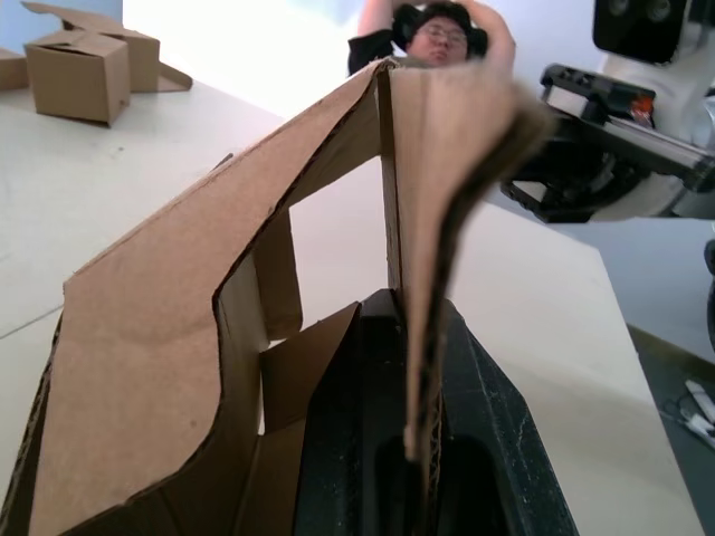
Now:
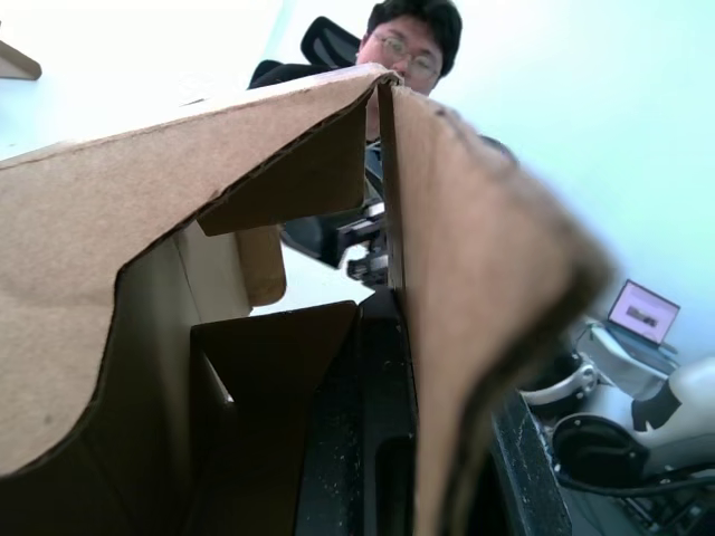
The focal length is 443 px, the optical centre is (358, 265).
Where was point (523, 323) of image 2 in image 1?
on the gripper
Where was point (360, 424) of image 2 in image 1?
on the gripper
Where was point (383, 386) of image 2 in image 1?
on the gripper
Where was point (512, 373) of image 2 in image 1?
on the gripper
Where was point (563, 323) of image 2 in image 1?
on the gripper
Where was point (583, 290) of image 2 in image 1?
on the gripper
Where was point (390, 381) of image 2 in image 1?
on the gripper
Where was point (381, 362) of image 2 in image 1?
on the gripper
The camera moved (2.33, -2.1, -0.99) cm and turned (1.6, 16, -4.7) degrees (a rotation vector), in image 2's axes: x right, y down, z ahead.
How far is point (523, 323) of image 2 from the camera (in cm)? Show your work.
Same point in image 1: it moves with the camera, so can't triangulate
Estimated depth: about 4.5 cm
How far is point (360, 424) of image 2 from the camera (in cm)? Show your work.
Same point in image 1: it moves with the camera, so can't triangulate
Estimated depth: about 6.0 cm
